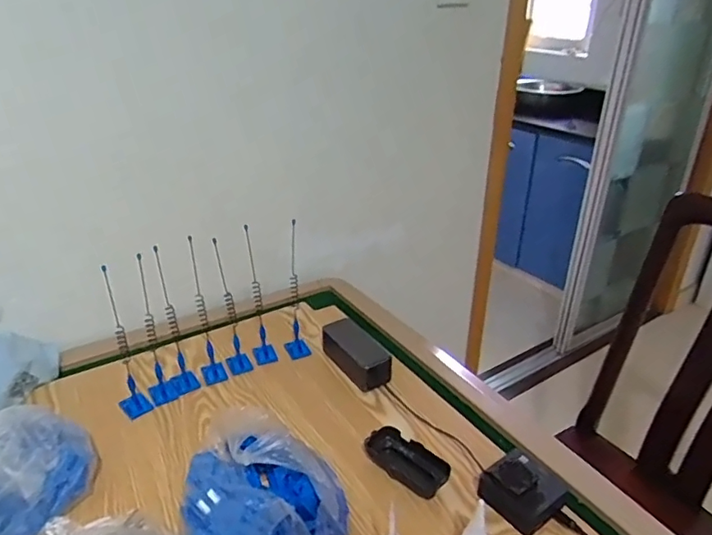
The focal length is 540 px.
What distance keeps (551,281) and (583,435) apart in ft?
5.010

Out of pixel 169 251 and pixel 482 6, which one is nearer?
pixel 169 251

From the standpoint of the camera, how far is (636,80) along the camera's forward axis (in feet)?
5.442

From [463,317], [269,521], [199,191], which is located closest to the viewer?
[269,521]

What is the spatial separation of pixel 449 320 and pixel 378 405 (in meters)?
0.854

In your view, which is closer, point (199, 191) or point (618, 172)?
point (199, 191)

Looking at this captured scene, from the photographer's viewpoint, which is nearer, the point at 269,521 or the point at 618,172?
the point at 269,521

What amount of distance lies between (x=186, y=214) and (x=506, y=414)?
0.537 meters

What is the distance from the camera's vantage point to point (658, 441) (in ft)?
3.663

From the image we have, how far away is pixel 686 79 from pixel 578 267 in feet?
2.285

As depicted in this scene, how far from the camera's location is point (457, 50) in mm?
1192

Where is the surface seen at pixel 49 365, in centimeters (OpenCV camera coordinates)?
(-47.7, 15.3, 84.0)

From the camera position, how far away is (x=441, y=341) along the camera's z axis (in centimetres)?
158.7

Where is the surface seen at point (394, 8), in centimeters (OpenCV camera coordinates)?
(8.4, -56.1, 116.9)

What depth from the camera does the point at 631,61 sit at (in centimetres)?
157.6

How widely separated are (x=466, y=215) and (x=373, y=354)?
71.6 cm

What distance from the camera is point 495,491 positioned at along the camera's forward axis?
629 millimetres

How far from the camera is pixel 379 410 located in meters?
0.779

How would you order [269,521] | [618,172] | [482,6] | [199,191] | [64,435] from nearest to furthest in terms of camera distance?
[269,521]
[64,435]
[199,191]
[482,6]
[618,172]

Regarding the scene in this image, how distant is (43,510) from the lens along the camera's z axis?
0.580 meters

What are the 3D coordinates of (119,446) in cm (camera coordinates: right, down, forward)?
(-31.4, 23.8, 71.6)

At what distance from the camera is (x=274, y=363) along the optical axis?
868mm

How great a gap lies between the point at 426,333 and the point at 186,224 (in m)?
1.054
